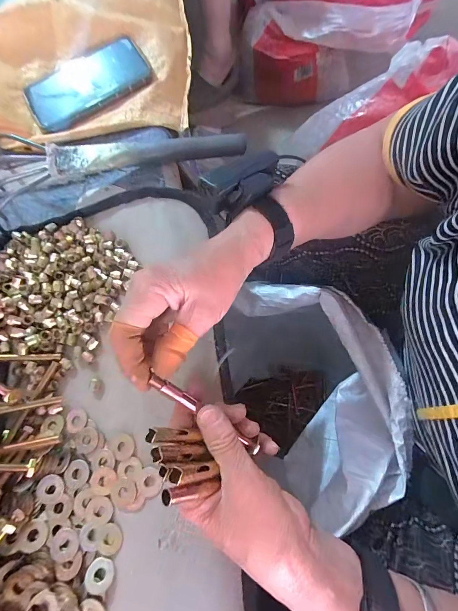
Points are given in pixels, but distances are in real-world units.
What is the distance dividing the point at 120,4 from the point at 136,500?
605 millimetres

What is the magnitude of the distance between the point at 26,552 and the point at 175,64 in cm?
55.5

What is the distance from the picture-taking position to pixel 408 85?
0.547m

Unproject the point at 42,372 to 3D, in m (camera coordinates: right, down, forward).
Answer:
(-0.178, 0.064, 0.293)

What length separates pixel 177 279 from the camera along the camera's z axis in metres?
0.208

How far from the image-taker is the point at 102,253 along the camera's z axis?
0.327m

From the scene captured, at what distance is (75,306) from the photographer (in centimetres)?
30.9

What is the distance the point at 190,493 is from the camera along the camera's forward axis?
188mm

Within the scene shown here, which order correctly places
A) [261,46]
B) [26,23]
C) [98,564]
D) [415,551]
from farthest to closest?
1. [261,46]
2. [26,23]
3. [415,551]
4. [98,564]

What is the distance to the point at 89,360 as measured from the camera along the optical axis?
0.301 m

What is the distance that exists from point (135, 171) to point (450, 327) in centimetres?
35.4

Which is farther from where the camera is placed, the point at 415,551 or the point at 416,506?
the point at 416,506

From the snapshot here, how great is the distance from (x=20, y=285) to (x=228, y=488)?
0.270 meters

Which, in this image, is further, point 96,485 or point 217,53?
point 217,53

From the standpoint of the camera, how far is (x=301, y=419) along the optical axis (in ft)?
2.171

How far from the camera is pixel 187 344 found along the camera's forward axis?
213 millimetres

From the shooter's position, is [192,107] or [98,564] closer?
[98,564]

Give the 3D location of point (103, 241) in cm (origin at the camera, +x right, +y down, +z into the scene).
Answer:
(-13.6, -6.9, 33.4)

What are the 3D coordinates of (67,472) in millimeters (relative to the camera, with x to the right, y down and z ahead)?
(-139, 143, 263)

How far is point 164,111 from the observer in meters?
0.391

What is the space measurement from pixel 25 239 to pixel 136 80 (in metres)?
0.245

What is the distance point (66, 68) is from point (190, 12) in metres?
0.576

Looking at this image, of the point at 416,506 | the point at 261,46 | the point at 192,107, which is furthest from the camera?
the point at 192,107
